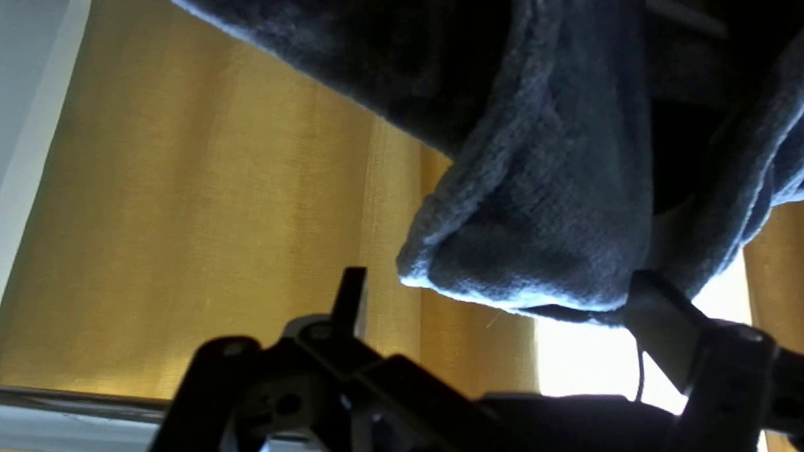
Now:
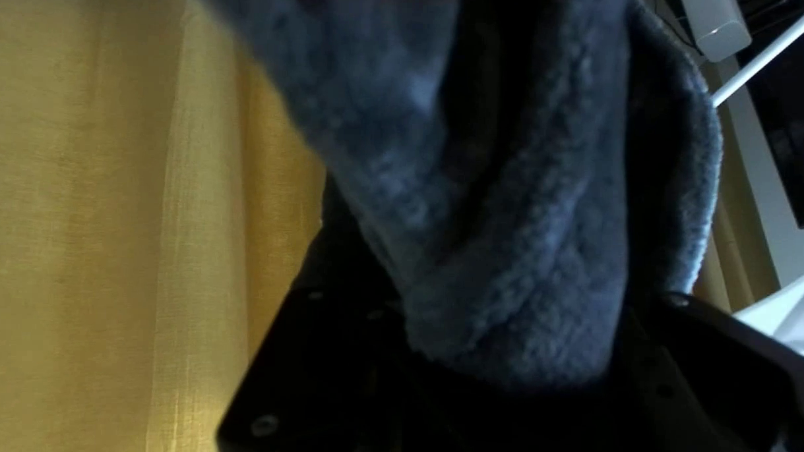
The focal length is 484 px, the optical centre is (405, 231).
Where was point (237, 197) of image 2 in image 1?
[416, 194]
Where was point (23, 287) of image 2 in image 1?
[269, 255]
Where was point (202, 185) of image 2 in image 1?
[391, 183]
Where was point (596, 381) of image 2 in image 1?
on the gripper
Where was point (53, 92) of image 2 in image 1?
[289, 111]
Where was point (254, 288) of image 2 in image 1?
hidden
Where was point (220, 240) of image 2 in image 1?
[403, 228]
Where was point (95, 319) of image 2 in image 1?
[314, 282]
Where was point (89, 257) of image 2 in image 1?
[310, 236]
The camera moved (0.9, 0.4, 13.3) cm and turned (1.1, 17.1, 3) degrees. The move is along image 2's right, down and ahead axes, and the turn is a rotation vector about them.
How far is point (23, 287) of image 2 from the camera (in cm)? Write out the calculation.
In image 1: (269, 255)
Lens distortion: small
With the camera's turn undone = (269, 255) rotated by (-1.1, -17.1, -3) degrees = (95, 281)
Disparity in x = 95 - 23 = 72 px
Pixels from centre = 95 - 405 = -310 px
Depth = (focal length * move right - pixels from centre * move ahead) / disparity = (484 * 0.9 - (-310) * 13.3) / 72 = (435.6 - (-4123)) / 72 = 4558.6 / 72 = 63.3 cm
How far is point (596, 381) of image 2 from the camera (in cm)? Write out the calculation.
In image 1: it moves with the camera, so can't triangulate
Estimated depth: about 8.8 cm
